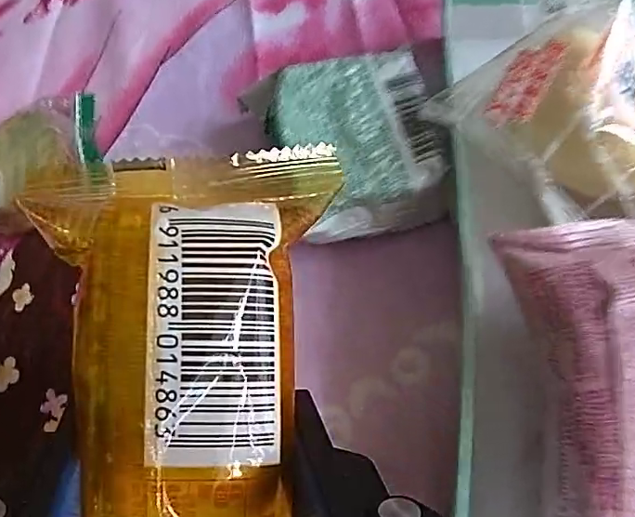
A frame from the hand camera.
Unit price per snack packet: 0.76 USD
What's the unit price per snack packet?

0.76 USD

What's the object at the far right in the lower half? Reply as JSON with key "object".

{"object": "pink wrapped packet"}

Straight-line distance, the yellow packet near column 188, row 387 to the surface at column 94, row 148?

6.3 inches

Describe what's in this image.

Several wrapped packets in amber, green, pink and clear packaging lie on or above a pink and purple patterned surface, with part of a dark gripper at the bottom.

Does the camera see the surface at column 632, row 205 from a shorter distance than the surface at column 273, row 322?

no

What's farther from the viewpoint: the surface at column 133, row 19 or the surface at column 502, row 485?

the surface at column 133, row 19

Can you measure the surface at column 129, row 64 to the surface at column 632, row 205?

8.4 inches

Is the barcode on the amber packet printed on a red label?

No, the label is white.

